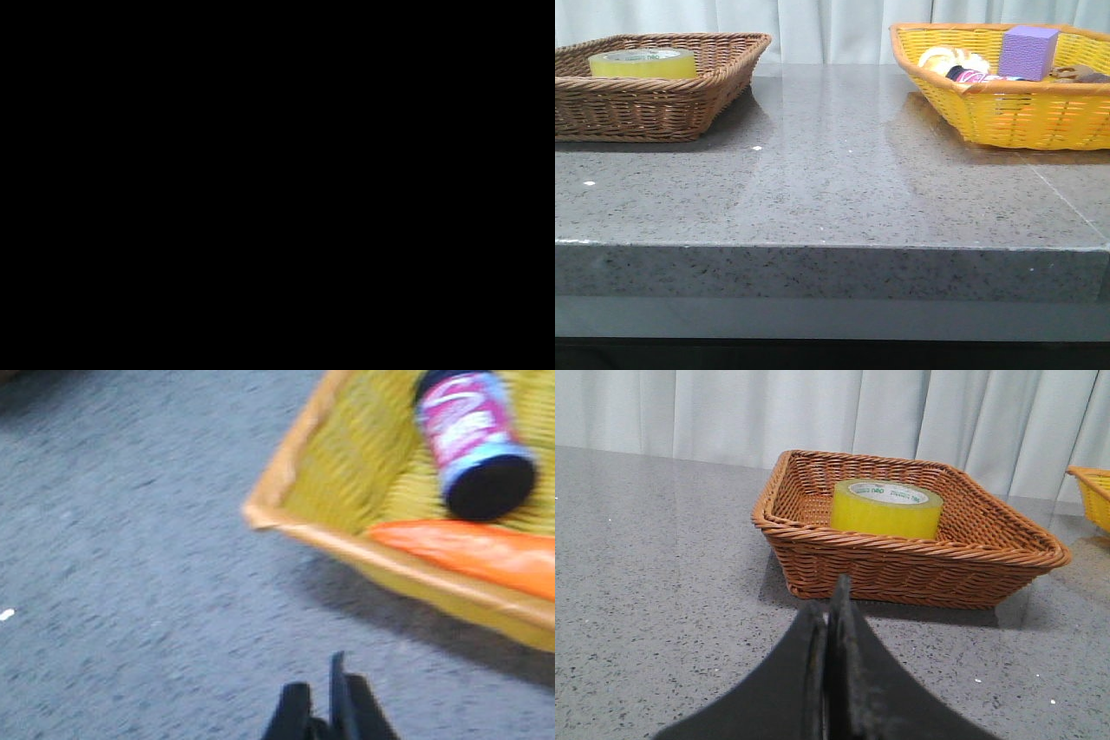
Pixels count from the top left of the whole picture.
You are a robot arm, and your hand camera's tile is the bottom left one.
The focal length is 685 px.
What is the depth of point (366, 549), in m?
0.269
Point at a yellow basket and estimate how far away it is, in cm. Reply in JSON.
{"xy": [332, 373], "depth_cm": 34.1}
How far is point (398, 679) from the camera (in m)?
0.310
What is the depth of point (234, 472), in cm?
39.0
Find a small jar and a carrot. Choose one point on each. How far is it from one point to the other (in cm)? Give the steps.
Small jar: pixel (473, 435), depth ≈ 32.8 cm
Carrot: pixel (534, 568), depth ≈ 29.8 cm
Offset across the image ≈ 6.6 cm
Depth offset = 32.8 - 29.8 = 3.0 cm
Straight-line distance = sqrt(offset across the image^2 + depth offset^2) = sqrt(6.6^2 + 3.0^2) = 7.2 cm
